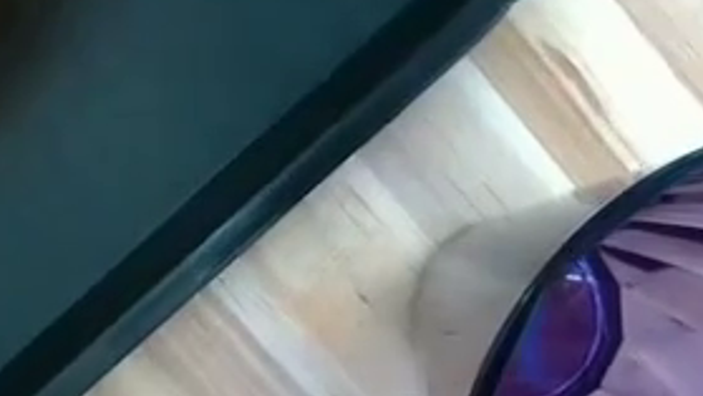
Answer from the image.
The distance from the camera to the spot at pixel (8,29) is 10 inches.
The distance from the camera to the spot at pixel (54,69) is 10 inches.
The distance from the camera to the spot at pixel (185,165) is 10 inches.
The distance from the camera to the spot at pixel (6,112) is 10 inches.
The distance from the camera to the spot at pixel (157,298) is 9 inches.
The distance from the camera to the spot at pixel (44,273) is 10 inches.
